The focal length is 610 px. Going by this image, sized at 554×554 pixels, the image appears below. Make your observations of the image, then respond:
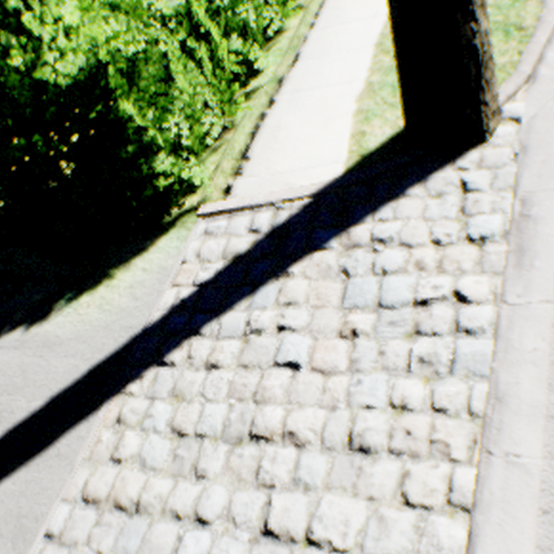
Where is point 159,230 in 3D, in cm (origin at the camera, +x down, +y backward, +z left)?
(-53, -737, 145)

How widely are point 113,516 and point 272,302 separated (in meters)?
2.38

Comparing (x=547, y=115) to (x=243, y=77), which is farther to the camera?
(x=243, y=77)

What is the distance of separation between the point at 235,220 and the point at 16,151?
2.44m

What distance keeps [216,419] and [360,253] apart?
6.86 feet

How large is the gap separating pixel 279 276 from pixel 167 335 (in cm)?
125

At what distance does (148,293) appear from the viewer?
656cm

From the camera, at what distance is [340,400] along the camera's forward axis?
4726 millimetres

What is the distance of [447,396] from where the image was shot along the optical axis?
451 centimetres

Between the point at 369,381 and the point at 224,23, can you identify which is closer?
the point at 369,381

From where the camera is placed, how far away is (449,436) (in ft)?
14.0

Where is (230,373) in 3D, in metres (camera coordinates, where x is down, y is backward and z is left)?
(0.87, -5.29, 0.43)

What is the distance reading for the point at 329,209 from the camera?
6.50m

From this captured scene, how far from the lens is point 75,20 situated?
645 centimetres

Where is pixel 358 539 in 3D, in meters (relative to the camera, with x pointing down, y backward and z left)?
(1.73, -3.89, -0.52)

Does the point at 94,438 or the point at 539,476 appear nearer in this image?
the point at 539,476

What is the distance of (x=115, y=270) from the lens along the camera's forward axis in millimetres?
7068

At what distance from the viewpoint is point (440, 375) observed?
4654mm

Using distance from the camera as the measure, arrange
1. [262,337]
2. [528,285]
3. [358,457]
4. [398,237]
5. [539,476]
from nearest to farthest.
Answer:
[539,476], [358,457], [528,285], [262,337], [398,237]

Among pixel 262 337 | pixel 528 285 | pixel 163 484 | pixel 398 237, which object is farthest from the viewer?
pixel 398 237

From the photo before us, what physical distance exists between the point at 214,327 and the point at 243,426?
1.26 metres

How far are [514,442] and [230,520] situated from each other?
2.01m

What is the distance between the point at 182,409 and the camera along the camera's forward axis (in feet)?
16.9
